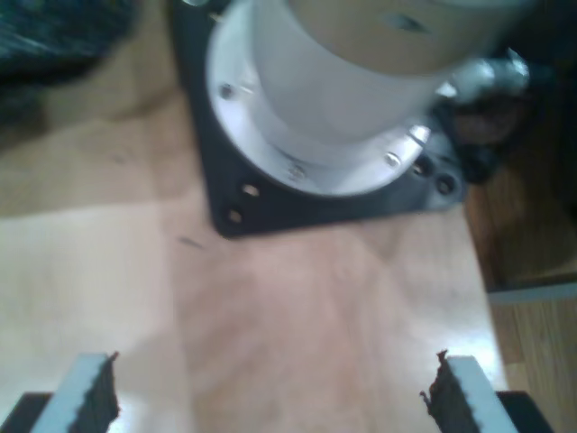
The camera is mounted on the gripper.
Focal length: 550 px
Question: Now find how far pixel (473, 271) is from pixel (346, 273). I need it in m. Number only.
Answer: 0.074

Question: How far is pixel (469, 320) from where the picture was taken in m? Number only.
Answer: 0.305

Question: Say how much deeper pixel (41, 235) sits than pixel (105, 361). I need it in m. Number only.
Answer: 0.147

Question: How far into the scene is pixel (384, 337), counting from the camera in m? Number only.
Answer: 0.295

Question: Can you measure pixel (41, 235) to pixel (469, 320) in m? Number only.
Answer: 0.228

Question: How far is pixel (332, 349) from where the picture was taken in m? Number only.
Answer: 0.288

Question: Let me know the depth of pixel (473, 271). I need it in m. Number only.
Answer: 0.311

Question: Find the distance between pixel (346, 273) and the camera. I need it in m. Number only.
Answer: 0.297

